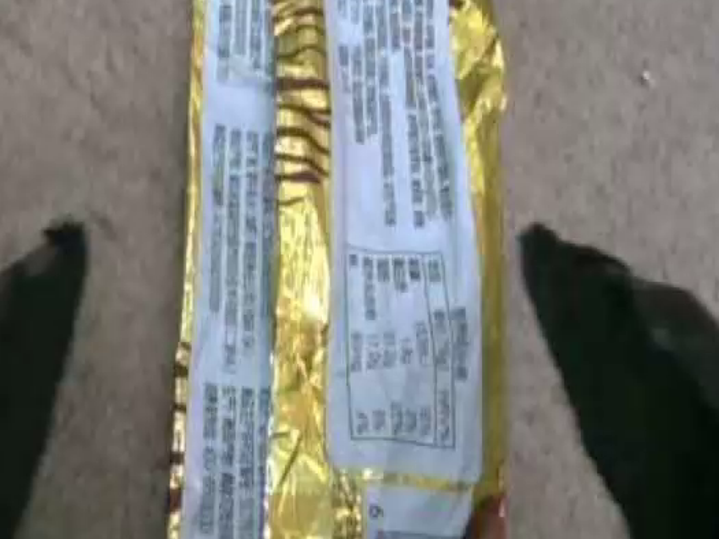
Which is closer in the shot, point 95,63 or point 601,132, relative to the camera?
point 95,63

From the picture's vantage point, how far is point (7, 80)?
4.92 inches

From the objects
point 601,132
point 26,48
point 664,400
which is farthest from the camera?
point 601,132

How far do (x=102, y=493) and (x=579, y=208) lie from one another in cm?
12.3

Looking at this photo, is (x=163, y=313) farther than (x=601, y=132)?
No

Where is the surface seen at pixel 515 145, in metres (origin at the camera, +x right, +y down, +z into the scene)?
(0.037, -0.023, 0.172)

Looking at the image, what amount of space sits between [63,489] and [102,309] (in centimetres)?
2.7

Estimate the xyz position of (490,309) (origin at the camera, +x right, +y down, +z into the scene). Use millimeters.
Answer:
(27, 6, 147)

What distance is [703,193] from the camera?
0.20 meters

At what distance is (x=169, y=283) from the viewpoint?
0.448ft

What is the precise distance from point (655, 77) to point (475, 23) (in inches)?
2.42

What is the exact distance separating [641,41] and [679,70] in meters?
0.01

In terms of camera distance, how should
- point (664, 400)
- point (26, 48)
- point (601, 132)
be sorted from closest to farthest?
point (664, 400) < point (26, 48) < point (601, 132)

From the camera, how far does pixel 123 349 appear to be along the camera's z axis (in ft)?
0.42

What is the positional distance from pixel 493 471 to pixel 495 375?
0.048ft

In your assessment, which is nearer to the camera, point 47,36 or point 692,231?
point 47,36

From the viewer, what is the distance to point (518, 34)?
0.599 feet

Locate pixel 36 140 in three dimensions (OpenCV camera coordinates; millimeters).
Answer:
(-65, -20, 126)

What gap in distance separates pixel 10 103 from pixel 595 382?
0.12 metres

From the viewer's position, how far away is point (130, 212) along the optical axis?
13.5 centimetres

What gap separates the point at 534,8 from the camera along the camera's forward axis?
0.19 m

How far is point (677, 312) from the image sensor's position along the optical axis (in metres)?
0.11

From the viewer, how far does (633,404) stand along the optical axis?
111 mm
